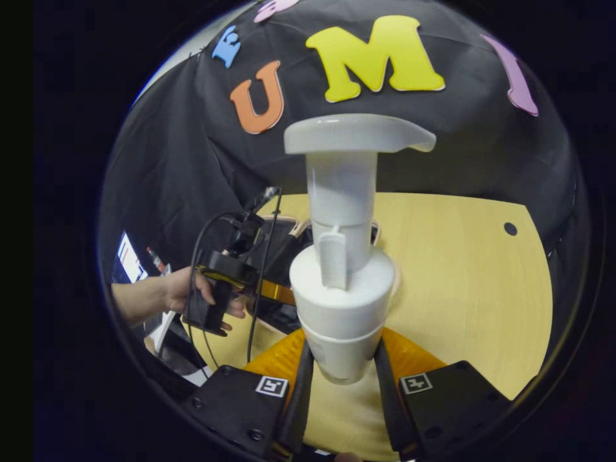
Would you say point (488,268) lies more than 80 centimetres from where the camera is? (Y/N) N
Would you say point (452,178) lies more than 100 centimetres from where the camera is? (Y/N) N
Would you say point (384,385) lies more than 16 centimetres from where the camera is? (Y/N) N
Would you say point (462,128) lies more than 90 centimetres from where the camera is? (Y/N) N
